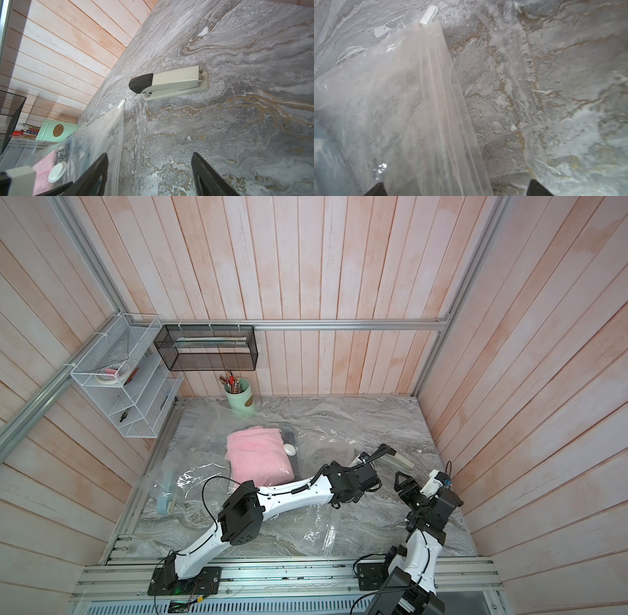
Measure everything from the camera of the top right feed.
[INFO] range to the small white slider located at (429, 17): 19.7 centimeters
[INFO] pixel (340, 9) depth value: 25.4 centimeters
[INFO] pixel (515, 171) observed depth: 14.0 centimeters
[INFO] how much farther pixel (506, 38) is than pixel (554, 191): 4.0 centimeters
